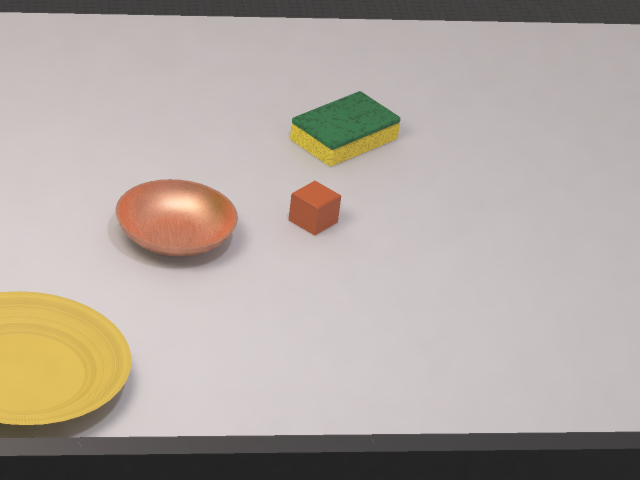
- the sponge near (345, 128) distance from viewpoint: 8.0 feet
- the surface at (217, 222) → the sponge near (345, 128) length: 0.6 feet
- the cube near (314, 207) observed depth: 7.6 feet
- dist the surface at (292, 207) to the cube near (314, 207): 0.1 feet
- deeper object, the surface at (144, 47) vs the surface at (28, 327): The surface at (144, 47)
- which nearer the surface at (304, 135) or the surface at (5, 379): The surface at (5, 379)
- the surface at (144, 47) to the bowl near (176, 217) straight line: 1.0 feet
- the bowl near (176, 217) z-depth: 7.6 feet
